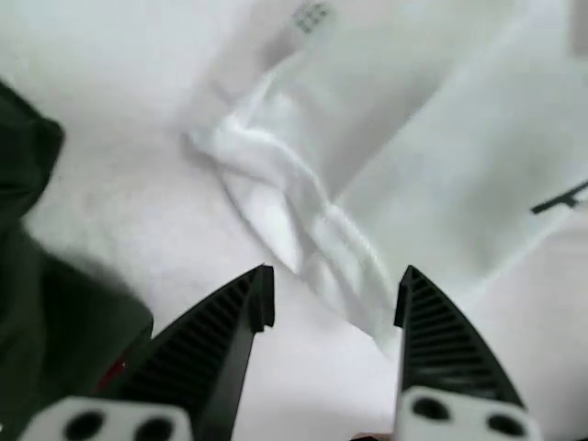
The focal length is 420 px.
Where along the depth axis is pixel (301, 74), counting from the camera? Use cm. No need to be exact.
The camera's distance to pixel (301, 74) comes out to 14 cm.
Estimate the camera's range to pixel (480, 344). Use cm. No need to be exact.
The distance from the camera to pixel (480, 344) is 9 cm.
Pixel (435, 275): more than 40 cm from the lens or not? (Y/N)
N.
